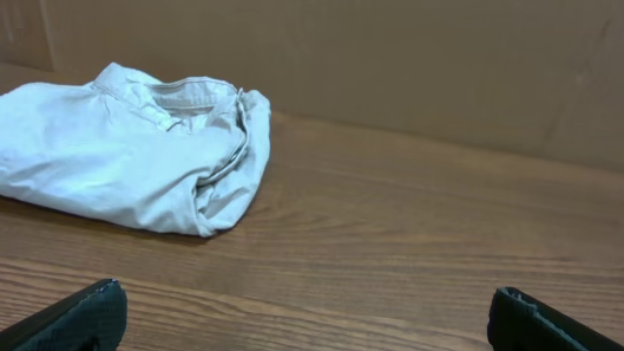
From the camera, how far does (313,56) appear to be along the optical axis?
0.575m

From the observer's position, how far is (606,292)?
380mm

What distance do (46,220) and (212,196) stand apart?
0.476 ft

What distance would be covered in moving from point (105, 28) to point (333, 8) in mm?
344

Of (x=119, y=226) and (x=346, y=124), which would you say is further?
(x=346, y=124)

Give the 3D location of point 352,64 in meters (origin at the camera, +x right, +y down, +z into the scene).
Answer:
(0.061, -0.169, 0.579)

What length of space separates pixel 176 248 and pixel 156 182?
0.197 feet

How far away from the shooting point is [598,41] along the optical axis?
54.8cm

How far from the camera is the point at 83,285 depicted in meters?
0.287

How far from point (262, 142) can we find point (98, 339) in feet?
1.220

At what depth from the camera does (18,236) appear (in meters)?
0.315

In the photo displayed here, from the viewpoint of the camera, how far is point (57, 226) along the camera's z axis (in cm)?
33.2

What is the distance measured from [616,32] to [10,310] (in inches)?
30.01

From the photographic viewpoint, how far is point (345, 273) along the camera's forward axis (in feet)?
1.127

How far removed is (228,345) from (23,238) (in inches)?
7.86

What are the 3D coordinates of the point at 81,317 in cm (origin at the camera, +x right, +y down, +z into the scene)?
(-4.7, 2.9, 7.8)

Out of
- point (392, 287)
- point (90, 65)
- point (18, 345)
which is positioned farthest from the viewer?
point (90, 65)

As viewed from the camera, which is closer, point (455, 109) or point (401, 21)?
point (401, 21)

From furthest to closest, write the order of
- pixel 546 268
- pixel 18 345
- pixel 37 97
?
pixel 546 268
pixel 37 97
pixel 18 345

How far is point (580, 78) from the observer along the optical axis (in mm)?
577

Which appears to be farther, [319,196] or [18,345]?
[319,196]

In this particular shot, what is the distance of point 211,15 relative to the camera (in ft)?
1.809

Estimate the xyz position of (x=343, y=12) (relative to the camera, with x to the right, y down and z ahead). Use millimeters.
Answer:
(46, -232, 540)
